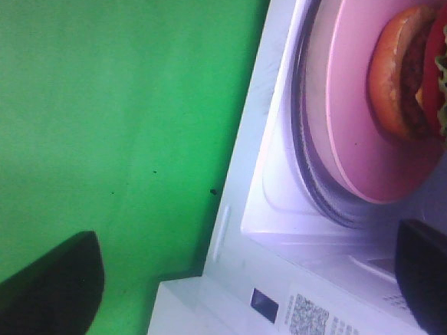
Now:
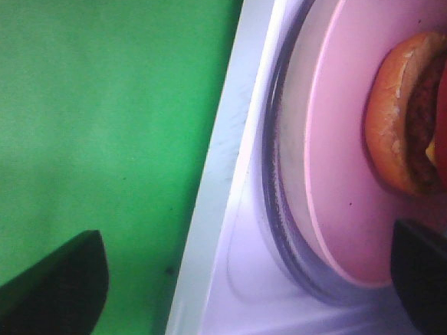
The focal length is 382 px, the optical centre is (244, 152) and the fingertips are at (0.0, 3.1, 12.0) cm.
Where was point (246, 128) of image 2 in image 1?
[279, 74]
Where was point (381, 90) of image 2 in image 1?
[382, 49]
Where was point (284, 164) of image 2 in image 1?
[310, 96]
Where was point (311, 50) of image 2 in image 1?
[332, 9]
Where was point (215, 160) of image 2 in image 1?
[253, 100]
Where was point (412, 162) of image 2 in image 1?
[405, 107]
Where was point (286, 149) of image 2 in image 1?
[311, 84]
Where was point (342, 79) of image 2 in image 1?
[352, 40]
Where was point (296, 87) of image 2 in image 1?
[320, 37]
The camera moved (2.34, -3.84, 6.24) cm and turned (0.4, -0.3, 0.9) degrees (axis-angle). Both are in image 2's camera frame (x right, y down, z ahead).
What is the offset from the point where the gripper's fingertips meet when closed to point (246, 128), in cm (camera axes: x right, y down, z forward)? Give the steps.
In image 1: (279, 74)
Lens distortion: small
Without the rotation = (279, 74) rotated by (-0.4, 0.3, -0.9) degrees = (280, 76)
Shift in y = 76 - 128 = -52 px
Pixels from centre = 76 - 152 = -76 px
Depth = (focal length * move down - pixels from centre * move ahead) / shift = (382 * (-3.84) - (-76) * 6.24) / (-52) = (-1466.88 - (-474.24)) / (-52) = -992.64 / (-52) = 19.1 cm
Right of the camera = (x - centre x) * depth / focal length = (246 - 244) * 19.1 / 382 = 0.1 cm
Down from the camera = (y - centre y) * depth / focal length = (128 - 152) * 19.1 / 382 = -1.2 cm
From the fingertips = (right, down, depth) - fingertips = (0.1, -1.2, 19.1) - (0.0, 3.1, 12.0) = (0.1, -4.3, 7.1) cm
Is that point where the fingertips would close? no
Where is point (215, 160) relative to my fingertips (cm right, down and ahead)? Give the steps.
In image 1: (253, 100)
Lens distortion: small
Without the rotation = (253, 100) rotated by (-0.4, 0.3, -0.9) degrees = (254, 103)
Shift in y = 103 - 160 = -57 px
Pixels from centre = 103 - 152 = -49 px
Depth = (focal length * move down - pixels from centre * move ahead) / shift = (382 * (-3.84) - (-49) * 6.24) / (-57) = (-1466.88 - (-305.76)) / (-57) = -1161.12 / (-57) = 20.4 cm
Right of the camera = (x - centre x) * depth / focal length = (215 - 244) * 20.4 / 382 = -1.5 cm
Down from the camera = (y - centre y) * depth / focal length = (160 - 152) * 20.4 / 382 = 0.4 cm
From the fingertips = (right, down, depth) - fingertips = (-1.5, 0.4, 20.4) - (0.0, 3.1, 12.0) = (-1.5, -2.7, 8.4) cm
Is that point where the fingertips would close? no
